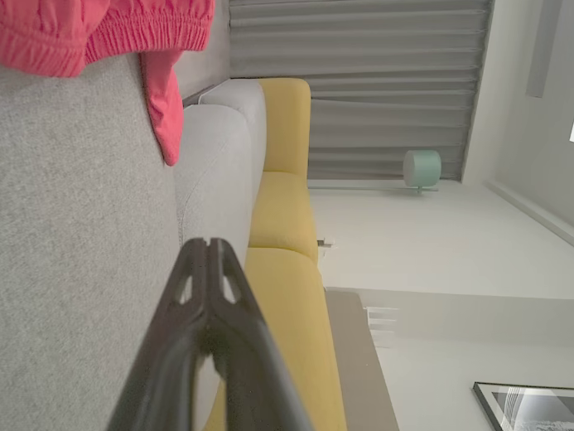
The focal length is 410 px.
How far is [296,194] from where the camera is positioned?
2522 mm

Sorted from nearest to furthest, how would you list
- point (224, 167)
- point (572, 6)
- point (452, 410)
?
point (224, 167), point (452, 410), point (572, 6)

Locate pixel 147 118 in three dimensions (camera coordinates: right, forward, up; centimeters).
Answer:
(-10.7, 30.1, 7.5)

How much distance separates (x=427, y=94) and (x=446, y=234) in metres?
1.47

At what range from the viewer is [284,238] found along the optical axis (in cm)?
189.3

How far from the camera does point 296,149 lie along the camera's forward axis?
293.4 centimetres

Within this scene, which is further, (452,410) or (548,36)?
(548,36)

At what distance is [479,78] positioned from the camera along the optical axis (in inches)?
144.92

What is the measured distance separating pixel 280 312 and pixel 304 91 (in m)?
1.91

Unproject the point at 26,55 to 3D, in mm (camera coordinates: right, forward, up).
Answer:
(-83, 117, 52)

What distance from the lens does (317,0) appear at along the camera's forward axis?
11.270ft

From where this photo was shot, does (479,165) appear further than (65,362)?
Yes

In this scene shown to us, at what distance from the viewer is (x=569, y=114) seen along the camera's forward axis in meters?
3.12

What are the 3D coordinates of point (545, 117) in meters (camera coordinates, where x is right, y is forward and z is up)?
(1.879, 3.362, 0.725)

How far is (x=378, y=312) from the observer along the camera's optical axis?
2.14 meters

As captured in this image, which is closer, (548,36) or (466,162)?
(548,36)

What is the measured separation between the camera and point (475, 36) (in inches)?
141.28

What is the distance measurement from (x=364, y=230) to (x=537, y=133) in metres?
1.66

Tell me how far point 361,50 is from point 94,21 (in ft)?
12.36

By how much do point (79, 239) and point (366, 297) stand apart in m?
2.07

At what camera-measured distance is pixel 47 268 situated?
16.5 cm

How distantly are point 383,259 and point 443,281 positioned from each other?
334mm

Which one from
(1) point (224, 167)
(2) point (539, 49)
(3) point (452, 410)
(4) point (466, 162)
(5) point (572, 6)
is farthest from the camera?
(4) point (466, 162)
